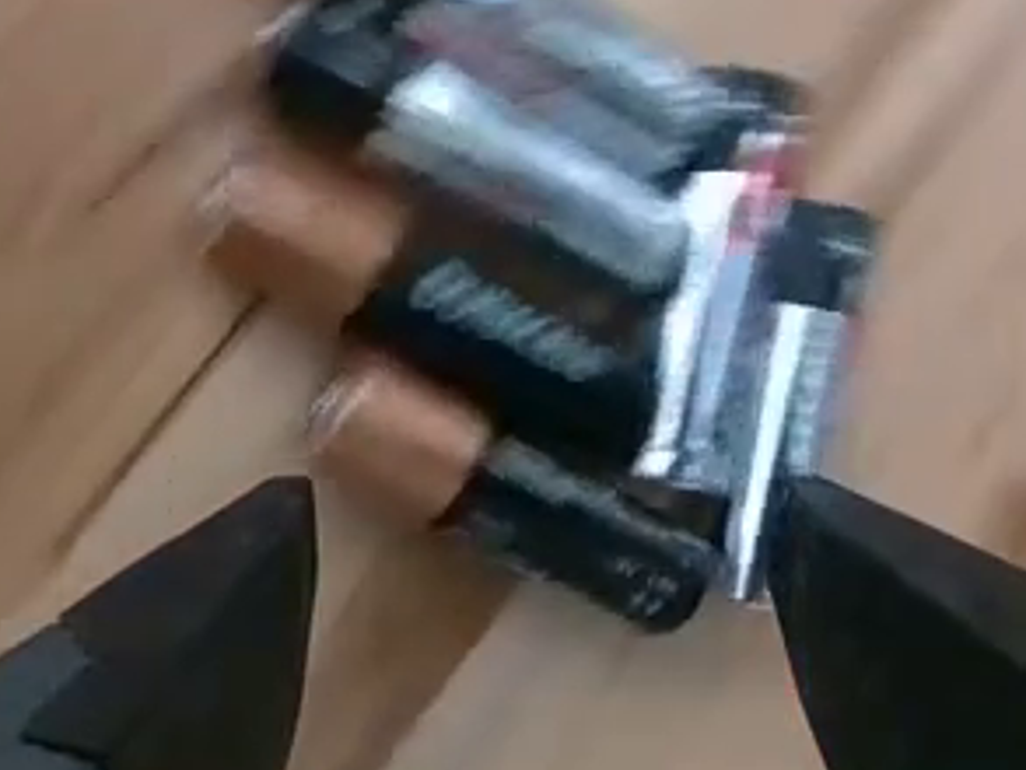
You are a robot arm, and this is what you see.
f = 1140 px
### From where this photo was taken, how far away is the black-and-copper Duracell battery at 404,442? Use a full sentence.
The range from the camera to the black-and-copper Duracell battery at 404,442 is 12.0 centimeters.

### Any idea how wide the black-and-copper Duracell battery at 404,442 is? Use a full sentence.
In reality, the black-and-copper Duracell battery at 404,442 is 1.2 centimeters wide.

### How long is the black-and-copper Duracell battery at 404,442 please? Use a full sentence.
From one end to the other, the black-and-copper Duracell battery at 404,442 is roughly 4.8 centimeters.

